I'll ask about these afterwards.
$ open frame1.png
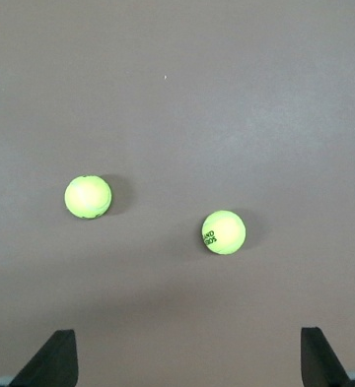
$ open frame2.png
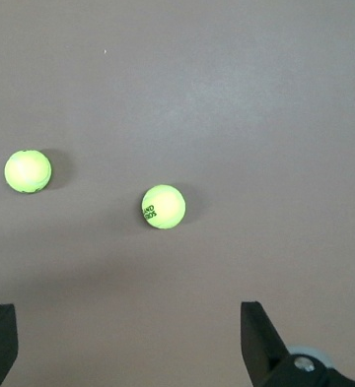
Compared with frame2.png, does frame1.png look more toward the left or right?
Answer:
left
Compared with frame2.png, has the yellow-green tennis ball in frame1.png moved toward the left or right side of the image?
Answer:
right
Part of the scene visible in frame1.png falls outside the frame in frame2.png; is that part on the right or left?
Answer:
left
